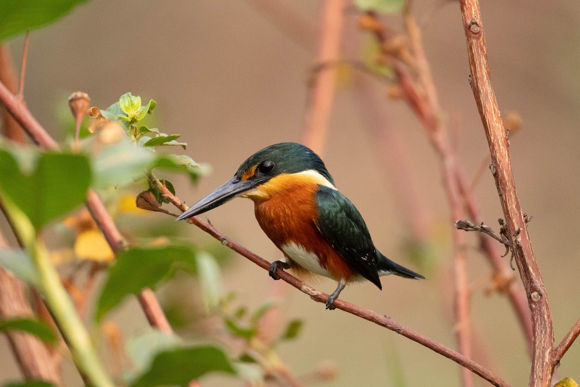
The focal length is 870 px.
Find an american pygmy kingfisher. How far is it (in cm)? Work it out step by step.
Pixel: (304, 217)
Opposite edges: (240, 167), (423, 276)
Span in the image = √((423 - 240)² + (276 - 167)²) = 213 px
Physical span ≈ 9.2 cm
Depth = focal length × physical span / span in the image = 870 × 9.2 / 213 = 37.6 cm
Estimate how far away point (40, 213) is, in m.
0.22
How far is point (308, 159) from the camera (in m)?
0.38
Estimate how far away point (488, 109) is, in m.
0.26
